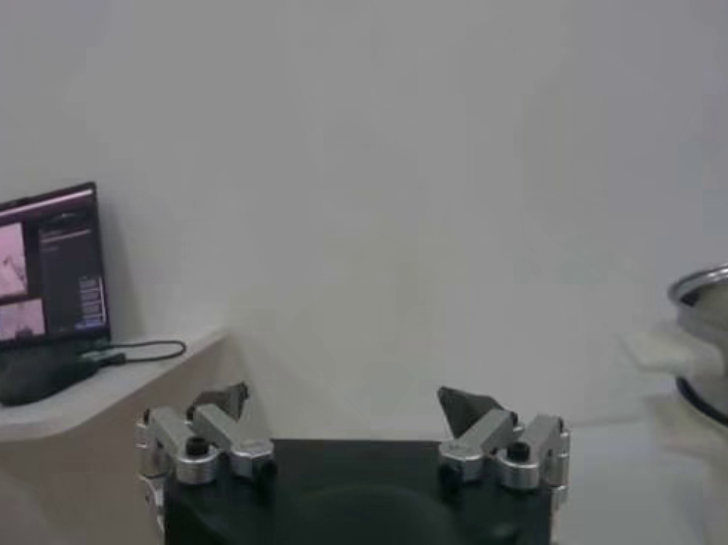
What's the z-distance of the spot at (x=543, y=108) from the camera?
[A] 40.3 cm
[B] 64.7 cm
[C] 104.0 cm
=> [B] 64.7 cm
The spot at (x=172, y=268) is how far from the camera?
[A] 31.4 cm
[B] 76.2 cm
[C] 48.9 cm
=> [B] 76.2 cm
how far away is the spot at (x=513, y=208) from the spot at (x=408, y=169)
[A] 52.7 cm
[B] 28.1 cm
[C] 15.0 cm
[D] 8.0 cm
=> [C] 15.0 cm
